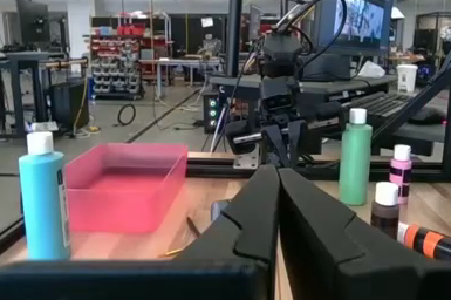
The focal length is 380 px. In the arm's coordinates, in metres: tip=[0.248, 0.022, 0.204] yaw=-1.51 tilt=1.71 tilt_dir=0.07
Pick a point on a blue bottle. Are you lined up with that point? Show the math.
Blue bottle: at (42, 178)
Spot straight below the gripper: below the picture
Gap right in the picture ≈ -0.227 m
Gap up in the picture ≈ 0.277 m
Picture right, in the arm's axes = (cos(yaw), sin(yaw)) = (cos(-1.51), sin(-1.51)) = (0.061, -0.998)
Picture up, in the arm's axes = (-sin(yaw), cos(yaw)) = (0.998, 0.061)
Move = gap right × picture right + gap up × picture up = -0.227 × (0.061, -0.998) + 0.277 × (0.998, 0.061) = (0.263, 0.243) m
Goal = tip + move = (0.248, 0.022) + (0.263, 0.243) = (0.511, 0.265) m
Length of the move = √(0.263² + 0.243²) = 0.358 m
Lined up (within 0.02 m)? 0.358 ≥ 0.02, so no
